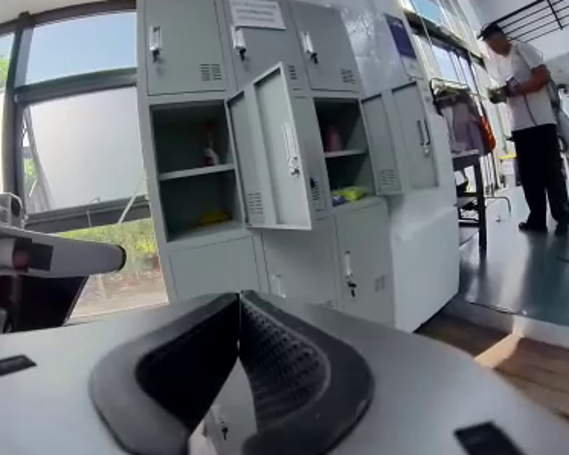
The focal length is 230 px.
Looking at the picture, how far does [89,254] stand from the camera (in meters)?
0.144

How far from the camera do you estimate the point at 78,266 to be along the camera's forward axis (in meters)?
0.137

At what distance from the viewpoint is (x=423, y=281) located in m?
1.056

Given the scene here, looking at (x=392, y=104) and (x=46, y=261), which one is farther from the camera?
(x=392, y=104)

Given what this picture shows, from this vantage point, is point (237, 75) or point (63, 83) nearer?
point (237, 75)

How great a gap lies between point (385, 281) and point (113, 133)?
1634mm

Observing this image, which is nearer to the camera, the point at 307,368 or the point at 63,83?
the point at 307,368

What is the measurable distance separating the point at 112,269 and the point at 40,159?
5.031 ft

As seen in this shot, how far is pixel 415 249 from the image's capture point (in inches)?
39.19

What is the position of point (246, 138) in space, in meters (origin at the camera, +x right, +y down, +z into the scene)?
(-0.108, -0.261, 0.636)

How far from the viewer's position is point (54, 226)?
3.104 feet

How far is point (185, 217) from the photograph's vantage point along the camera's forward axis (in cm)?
97.7

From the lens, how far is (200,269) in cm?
66.8

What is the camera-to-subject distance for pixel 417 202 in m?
0.994

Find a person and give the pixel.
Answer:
(528, 129)

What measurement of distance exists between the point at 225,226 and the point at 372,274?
0.634 metres

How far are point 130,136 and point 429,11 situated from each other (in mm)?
4500

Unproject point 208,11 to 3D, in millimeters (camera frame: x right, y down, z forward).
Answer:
(-245, -757, 563)

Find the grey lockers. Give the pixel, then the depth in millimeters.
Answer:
(362, 229), 926 millimeters
